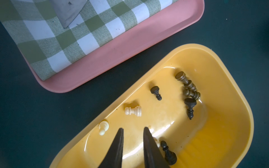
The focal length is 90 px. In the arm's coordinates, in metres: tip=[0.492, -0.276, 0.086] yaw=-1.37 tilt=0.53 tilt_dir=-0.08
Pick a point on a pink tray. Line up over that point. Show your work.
Pink tray: at (130, 47)
Where the gripper would land: (127, 115)
Offset right in the picture ~ 0.006 m
Offset up in the picture ~ 0.106 m
Picture right, in the arm's axes = (cos(yaw), sin(yaw)) = (cos(-1.37), sin(-1.37)) = (0.199, -0.980)
Picture up, in the arm's axes = (-sin(yaw), cos(yaw)) = (0.980, 0.199)
Move = offset right * picture right + offset up * picture up = 0.006 * (0.199, -0.980) + 0.106 * (0.980, 0.199) = (0.105, 0.015) m
Goal = tip + move = (0.492, -0.276) + (0.105, 0.015) = (0.597, -0.261) m
Length of the move = sqrt(0.105**2 + 0.015**2) = 0.106 m
Lined up before moving (within 0.02 m)? 0.106 >= 0.02, so no
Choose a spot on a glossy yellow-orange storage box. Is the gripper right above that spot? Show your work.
Glossy yellow-orange storage box: at (227, 81)
Where the gripper would land: (127, 115)
Offset right in the picture ~ 0.128 m
Offset up in the picture ~ 0.052 m
Picture right, in the arm's axes = (cos(yaw), sin(yaw)) = (cos(-1.37), sin(-1.37)) = (0.199, -0.980)
Picture up, in the arm's axes = (-sin(yaw), cos(yaw)) = (0.980, 0.199)
Move = offset right * picture right + offset up * picture up = 0.128 * (0.199, -0.980) + 0.052 * (0.980, 0.199) = (0.076, -0.115) m
Goal = tip + move = (0.492, -0.276) + (0.076, -0.115) = (0.568, -0.391) m
Length of the move = sqrt(0.076**2 + (-0.115)**2) = 0.138 m
Lined up (within 0.02 m)? 0.138 >= 0.02, so no
